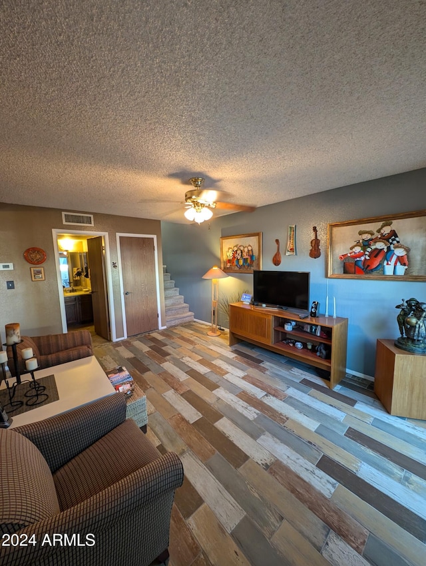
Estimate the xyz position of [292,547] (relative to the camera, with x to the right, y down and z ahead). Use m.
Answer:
(0.43, 1.43, 1.15)

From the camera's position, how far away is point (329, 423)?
199 centimetres

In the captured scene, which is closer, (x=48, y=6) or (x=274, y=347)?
(x=48, y=6)

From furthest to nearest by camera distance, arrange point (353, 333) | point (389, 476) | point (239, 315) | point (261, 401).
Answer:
point (239, 315), point (353, 333), point (261, 401), point (389, 476)

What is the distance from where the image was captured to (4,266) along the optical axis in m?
3.04

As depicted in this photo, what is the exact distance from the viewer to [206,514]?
1302mm

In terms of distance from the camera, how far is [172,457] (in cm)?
100

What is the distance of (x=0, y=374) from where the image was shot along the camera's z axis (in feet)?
5.59

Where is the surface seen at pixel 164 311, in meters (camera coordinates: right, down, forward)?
(-1.14, 0.68, 5.00)

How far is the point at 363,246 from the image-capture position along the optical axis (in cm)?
259

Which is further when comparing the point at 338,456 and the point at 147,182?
the point at 147,182

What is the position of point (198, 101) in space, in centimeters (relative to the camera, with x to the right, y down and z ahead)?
(-8, -104, 121)

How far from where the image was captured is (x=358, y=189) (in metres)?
2.59

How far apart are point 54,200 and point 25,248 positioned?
93 cm

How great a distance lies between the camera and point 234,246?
4.18 metres

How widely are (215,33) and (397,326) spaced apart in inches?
119

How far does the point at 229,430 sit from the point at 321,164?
263cm

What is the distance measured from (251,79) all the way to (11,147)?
70.1 inches

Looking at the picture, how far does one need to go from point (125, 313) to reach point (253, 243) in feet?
9.53

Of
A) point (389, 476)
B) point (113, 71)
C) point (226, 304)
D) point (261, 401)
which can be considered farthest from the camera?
point (226, 304)

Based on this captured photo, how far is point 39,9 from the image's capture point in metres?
0.75

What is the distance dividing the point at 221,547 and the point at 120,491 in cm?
78

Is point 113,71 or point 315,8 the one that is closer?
point 315,8
